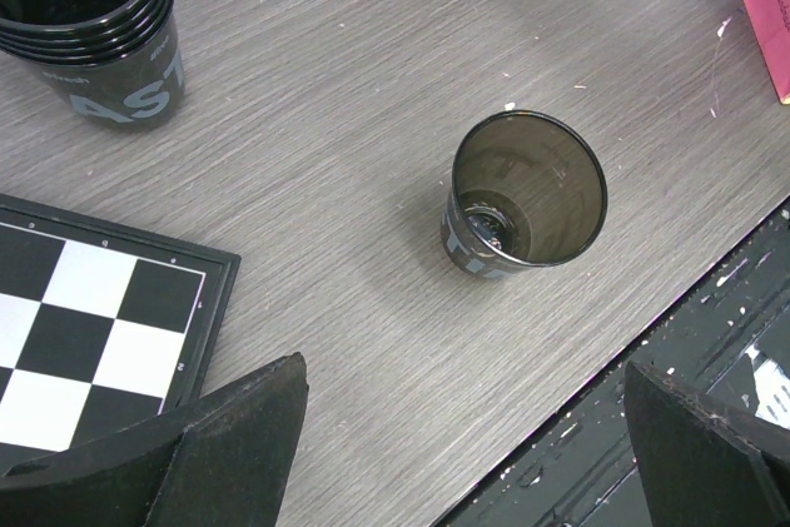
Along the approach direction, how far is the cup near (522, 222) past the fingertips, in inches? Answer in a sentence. The remaining forward travel before the fingers are even with the cup near (522, 222) is 7.7 inches.
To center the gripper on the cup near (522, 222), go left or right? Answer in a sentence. In this image, the cup near (522, 222) sits on the gripper's right.
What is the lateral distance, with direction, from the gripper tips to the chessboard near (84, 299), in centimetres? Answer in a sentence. The lateral offset of the chessboard near (84, 299) from the gripper fingertips is 20.4 centimetres to the left.
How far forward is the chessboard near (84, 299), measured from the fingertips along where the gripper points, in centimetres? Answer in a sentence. Looking down the gripper's axis, the fingertips are behind the chessboard near (84, 299) by 10.2 centimetres.
